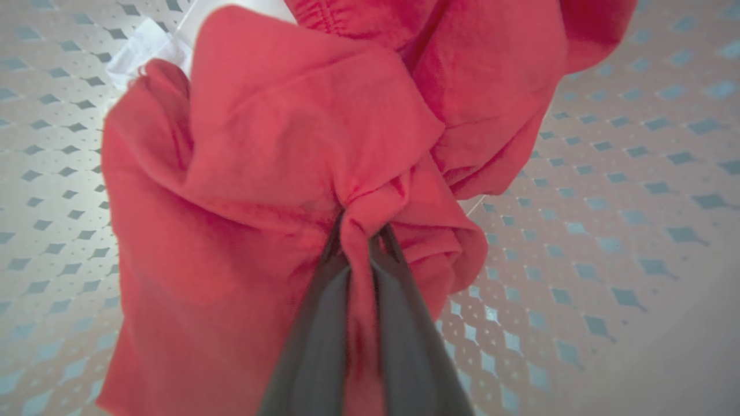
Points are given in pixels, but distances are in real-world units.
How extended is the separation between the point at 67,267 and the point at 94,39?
4.15 inches

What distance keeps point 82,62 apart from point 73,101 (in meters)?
0.02

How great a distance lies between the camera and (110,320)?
0.13 m

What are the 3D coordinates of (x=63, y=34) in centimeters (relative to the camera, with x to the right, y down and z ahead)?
(-12.5, -6.7, 10.6)

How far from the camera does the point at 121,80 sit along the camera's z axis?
0.14 m

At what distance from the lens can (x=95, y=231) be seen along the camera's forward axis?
0.469 feet

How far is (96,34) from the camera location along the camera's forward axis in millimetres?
117

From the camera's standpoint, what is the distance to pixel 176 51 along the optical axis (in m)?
0.15

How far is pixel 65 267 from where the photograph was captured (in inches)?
4.89

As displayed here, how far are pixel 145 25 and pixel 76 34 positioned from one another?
31 mm

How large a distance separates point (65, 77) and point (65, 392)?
0.429 feet

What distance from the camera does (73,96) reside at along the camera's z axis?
0.12m

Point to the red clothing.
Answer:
(260,162)

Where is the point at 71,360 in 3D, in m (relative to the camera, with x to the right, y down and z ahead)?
(-0.122, 0.066, 0.106)

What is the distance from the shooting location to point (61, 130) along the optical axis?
4.93 inches
